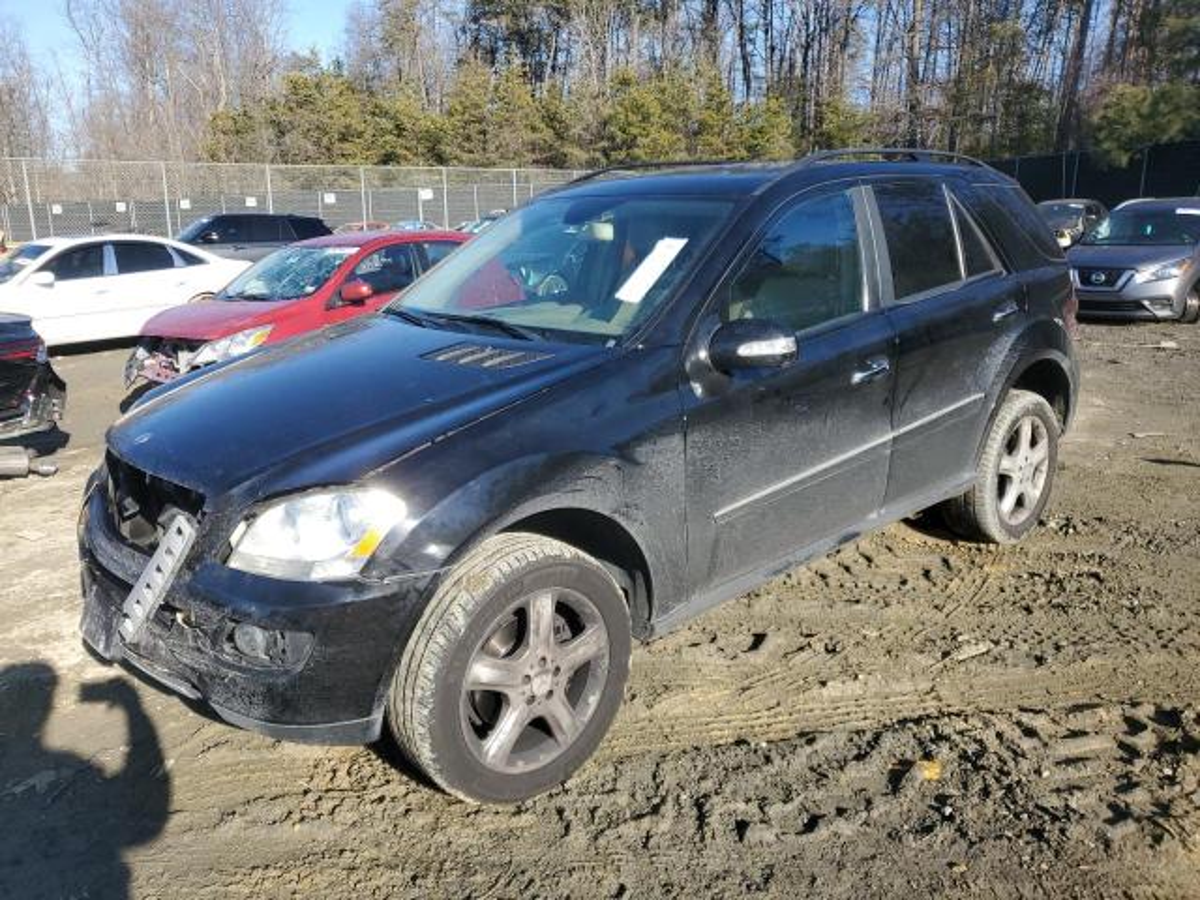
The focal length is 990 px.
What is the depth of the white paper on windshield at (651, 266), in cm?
347.9
